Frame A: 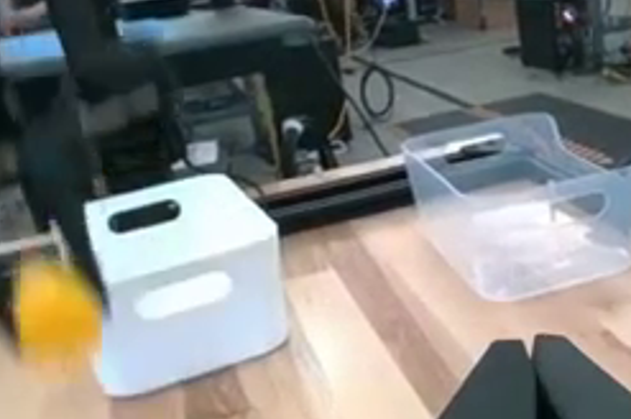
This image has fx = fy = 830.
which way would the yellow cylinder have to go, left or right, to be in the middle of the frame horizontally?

right

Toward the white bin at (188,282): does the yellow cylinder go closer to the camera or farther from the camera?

farther

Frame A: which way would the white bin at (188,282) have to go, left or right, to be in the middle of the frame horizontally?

right

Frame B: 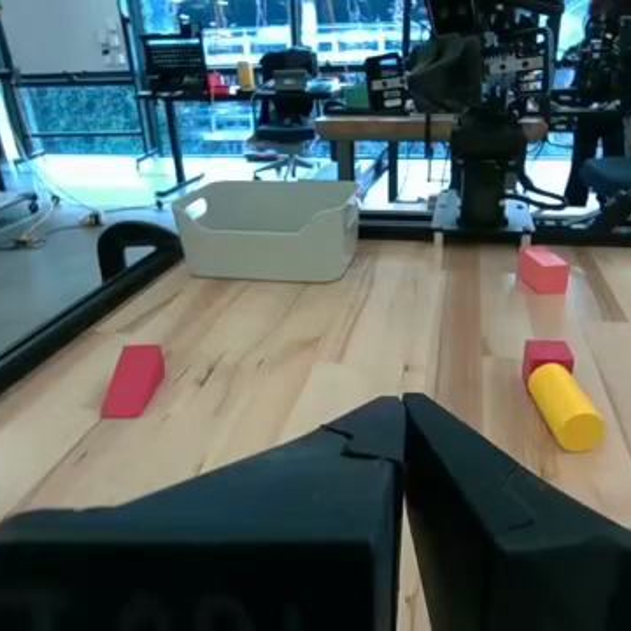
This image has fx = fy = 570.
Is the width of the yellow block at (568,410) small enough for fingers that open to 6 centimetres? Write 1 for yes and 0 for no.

1

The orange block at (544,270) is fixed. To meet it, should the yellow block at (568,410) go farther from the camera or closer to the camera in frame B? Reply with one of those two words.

farther

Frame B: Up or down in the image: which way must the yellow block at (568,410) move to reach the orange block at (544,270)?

up

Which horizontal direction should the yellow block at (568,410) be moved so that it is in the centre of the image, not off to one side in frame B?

left

